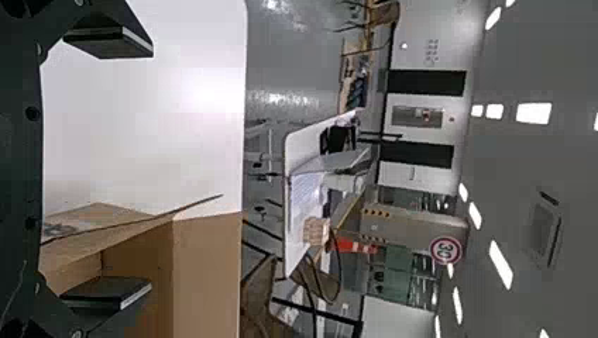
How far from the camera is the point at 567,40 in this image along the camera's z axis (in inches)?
144.63

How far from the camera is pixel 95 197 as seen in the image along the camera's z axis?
33.6 cm

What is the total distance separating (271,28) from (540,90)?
4038 millimetres

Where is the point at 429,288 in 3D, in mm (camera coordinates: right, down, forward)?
(4194, 3888, 9785)

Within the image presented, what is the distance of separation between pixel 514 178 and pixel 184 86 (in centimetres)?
559.0

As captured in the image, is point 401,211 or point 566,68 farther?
point 401,211

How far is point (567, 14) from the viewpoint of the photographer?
3763 mm

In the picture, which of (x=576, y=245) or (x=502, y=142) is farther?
(x=502, y=142)

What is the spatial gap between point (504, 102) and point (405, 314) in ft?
22.103

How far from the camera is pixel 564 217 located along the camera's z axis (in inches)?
124.22

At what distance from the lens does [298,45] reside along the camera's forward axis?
9.474 ft

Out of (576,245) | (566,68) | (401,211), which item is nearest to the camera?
(576,245)

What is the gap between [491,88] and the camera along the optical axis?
22.057 feet

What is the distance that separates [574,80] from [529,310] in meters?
2.729

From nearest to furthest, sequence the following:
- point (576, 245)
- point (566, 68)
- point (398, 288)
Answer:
point (576, 245), point (566, 68), point (398, 288)

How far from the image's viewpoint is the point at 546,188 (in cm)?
363.8

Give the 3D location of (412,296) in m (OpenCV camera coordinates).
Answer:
(3.711, 4.234, 9.959)

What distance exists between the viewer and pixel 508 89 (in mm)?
5596

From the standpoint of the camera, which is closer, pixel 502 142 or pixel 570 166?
pixel 570 166

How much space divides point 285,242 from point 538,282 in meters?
3.834

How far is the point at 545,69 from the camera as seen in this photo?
418.5cm

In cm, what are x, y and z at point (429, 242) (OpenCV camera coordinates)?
(320.4, 185.6, 749.2)

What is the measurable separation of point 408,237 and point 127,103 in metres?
8.098
